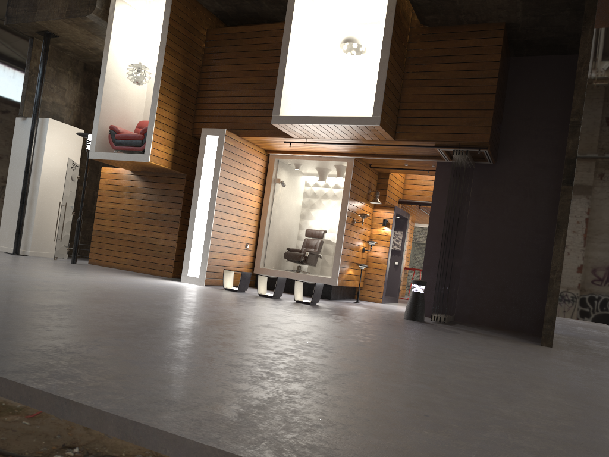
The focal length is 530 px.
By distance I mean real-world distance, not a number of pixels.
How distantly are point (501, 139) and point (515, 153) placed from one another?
0.38m

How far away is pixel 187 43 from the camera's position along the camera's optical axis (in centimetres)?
1069

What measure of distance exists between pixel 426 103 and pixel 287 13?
2.93 meters

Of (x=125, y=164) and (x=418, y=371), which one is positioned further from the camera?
(x=125, y=164)

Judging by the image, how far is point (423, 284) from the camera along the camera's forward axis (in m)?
8.91

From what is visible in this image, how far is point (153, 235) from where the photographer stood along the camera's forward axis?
11.4 meters

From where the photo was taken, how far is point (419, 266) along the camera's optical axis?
20.7m

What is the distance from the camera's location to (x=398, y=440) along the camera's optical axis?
2375 millimetres

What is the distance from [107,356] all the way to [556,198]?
28.2 feet

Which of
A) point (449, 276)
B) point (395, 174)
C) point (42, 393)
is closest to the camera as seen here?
point (42, 393)

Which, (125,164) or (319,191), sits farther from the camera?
(319,191)

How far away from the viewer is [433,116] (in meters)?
9.04

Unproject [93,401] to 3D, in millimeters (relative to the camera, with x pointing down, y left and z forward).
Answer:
(648, 932, 2321)

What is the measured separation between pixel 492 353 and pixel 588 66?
14.6 feet

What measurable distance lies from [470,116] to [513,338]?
369cm

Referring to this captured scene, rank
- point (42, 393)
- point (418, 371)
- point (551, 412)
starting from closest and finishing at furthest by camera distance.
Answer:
1. point (42, 393)
2. point (551, 412)
3. point (418, 371)

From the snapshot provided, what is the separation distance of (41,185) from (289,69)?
6.64 m

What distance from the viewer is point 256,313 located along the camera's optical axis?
6716 millimetres

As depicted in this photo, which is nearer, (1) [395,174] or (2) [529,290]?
(2) [529,290]

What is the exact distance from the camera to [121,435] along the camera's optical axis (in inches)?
85.6

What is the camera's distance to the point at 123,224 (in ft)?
38.8

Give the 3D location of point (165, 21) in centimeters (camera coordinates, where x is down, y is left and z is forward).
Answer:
(-451, 270, 1019)

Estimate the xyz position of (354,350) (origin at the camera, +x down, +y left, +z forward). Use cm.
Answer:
(87, -45, 476)
